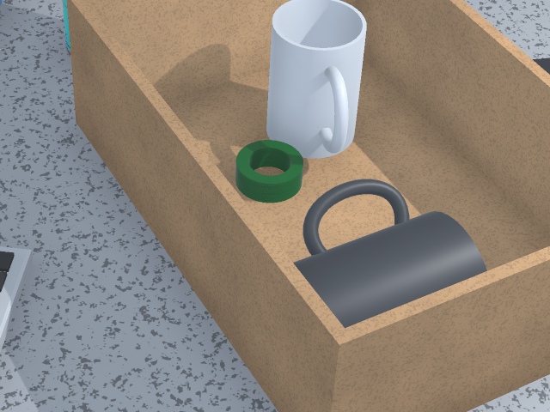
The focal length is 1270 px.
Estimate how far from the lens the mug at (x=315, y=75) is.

About 927 millimeters

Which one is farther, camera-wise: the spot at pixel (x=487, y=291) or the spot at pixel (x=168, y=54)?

The spot at pixel (x=168, y=54)

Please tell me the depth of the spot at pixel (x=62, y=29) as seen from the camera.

About 1097 millimeters

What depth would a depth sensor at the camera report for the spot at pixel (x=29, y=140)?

About 986 millimeters

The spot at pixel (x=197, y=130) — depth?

About 1000 millimeters

